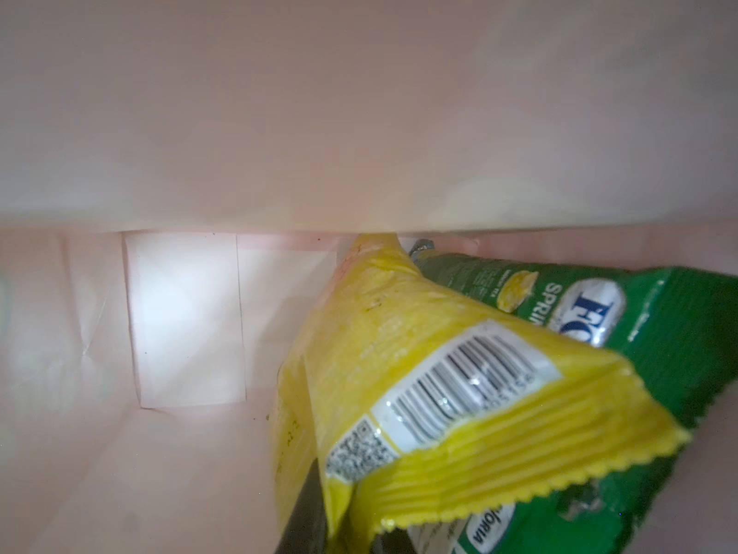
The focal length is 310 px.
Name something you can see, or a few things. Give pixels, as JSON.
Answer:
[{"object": "green snack", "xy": [678, 336]}, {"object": "yellow snack", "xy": [438, 359]}]

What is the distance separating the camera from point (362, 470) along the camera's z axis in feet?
0.235

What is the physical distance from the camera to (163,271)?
208 millimetres

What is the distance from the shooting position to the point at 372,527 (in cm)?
6.2

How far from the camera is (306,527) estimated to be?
0.061 metres

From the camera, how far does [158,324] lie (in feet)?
0.700
